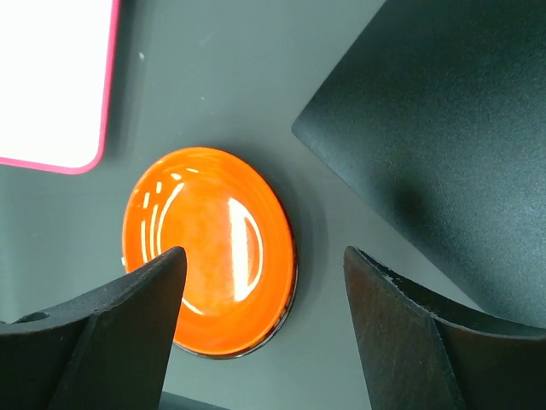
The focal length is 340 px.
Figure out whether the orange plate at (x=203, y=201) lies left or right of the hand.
left

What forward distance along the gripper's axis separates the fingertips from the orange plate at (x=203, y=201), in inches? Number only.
3.5

